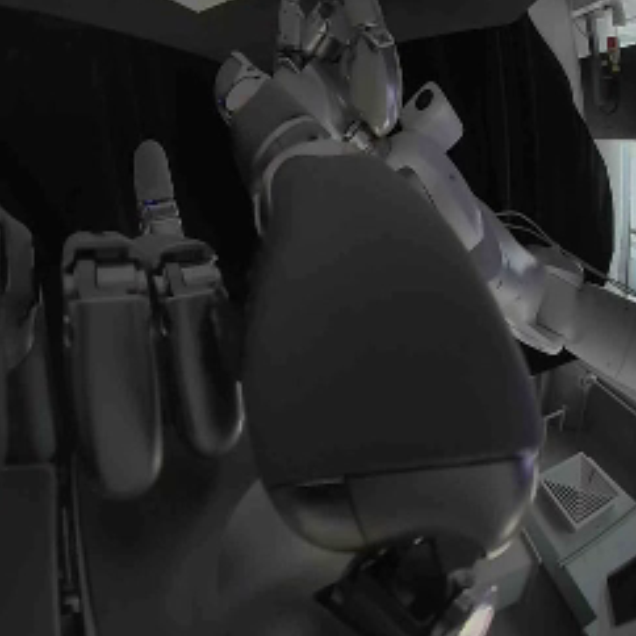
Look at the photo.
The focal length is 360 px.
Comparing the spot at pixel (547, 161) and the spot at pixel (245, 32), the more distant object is the spot at pixel (547, 161).
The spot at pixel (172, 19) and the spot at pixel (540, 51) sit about 1.466 m from each other.
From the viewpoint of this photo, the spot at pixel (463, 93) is 1.178 m away.
